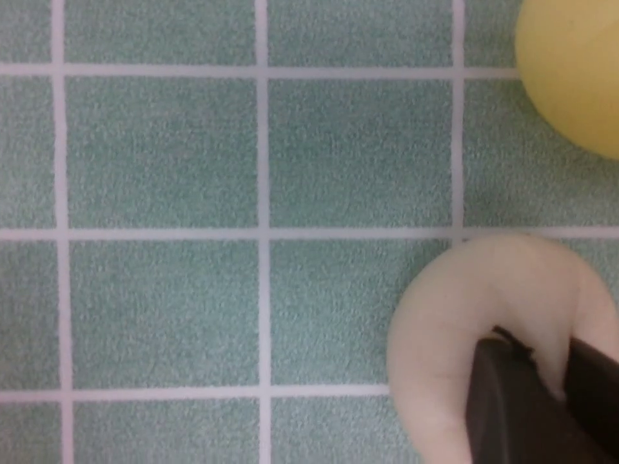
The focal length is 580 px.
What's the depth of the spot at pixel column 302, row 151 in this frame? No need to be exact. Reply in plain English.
The spot at pixel column 302, row 151 appears at a camera distance of 14cm.

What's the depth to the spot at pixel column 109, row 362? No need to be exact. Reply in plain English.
From where the picture was taken, the spot at pixel column 109, row 362 is about 14cm away.

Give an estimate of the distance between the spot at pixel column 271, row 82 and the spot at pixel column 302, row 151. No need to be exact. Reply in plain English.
The spot at pixel column 271, row 82 and the spot at pixel column 302, row 151 are 2cm apart.

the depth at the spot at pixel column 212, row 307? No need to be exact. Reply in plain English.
The spot at pixel column 212, row 307 sits 14cm from the camera.

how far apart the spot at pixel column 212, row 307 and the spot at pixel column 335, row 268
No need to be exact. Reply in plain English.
A straight line from the spot at pixel column 212, row 307 to the spot at pixel column 335, row 268 would be 3cm long.

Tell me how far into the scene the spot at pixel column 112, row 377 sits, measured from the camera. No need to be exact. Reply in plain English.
In this image, the depth of the spot at pixel column 112, row 377 is roughly 14cm.

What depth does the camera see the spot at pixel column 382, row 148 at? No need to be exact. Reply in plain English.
The spot at pixel column 382, row 148 appears at a camera distance of 14cm.

